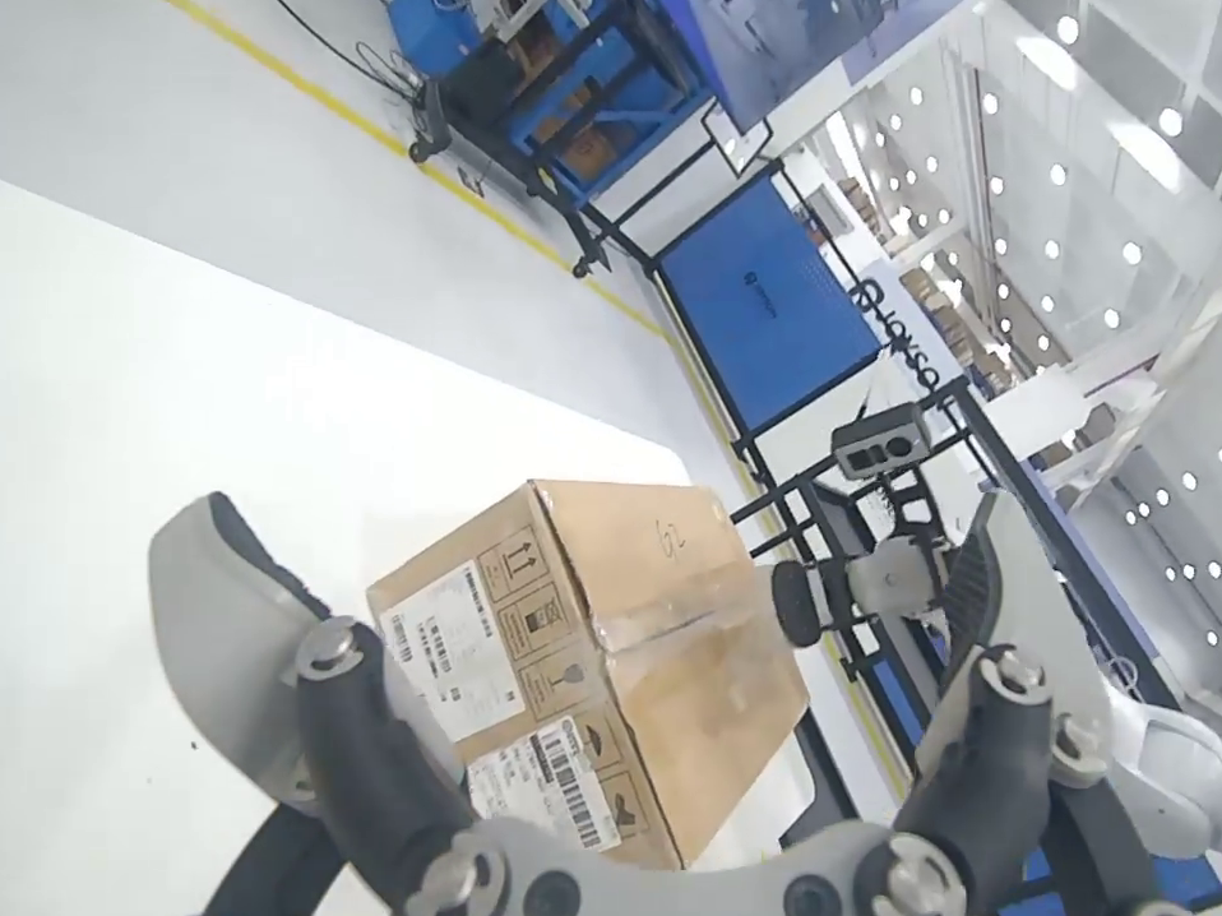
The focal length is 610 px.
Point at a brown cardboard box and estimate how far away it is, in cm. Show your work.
Pixel: (593, 642)
Edges: (510, 495), (704, 846)
Span in pixels = √((704 − 510)² + (846 − 495)²) = 401 px
Real span ≈ 23.0 cm
Depth = focal length × real span ÷ span in pixels = 610 × 23.0 ÷ 401 = 35.0 cm
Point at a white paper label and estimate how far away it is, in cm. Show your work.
Pixel: (440, 632)
Edges: (424, 588), (489, 727)
Span in pixels = √((489 − 424)² + (727 − 588)²) = 153 px
Real span ≈ 9.5 cm
Depth = focal length × real span ÷ span in pixels = 610 × 9.5 ÷ 153 = 37.9 cm
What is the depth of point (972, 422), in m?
1.069
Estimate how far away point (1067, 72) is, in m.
4.272
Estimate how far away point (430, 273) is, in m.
1.981
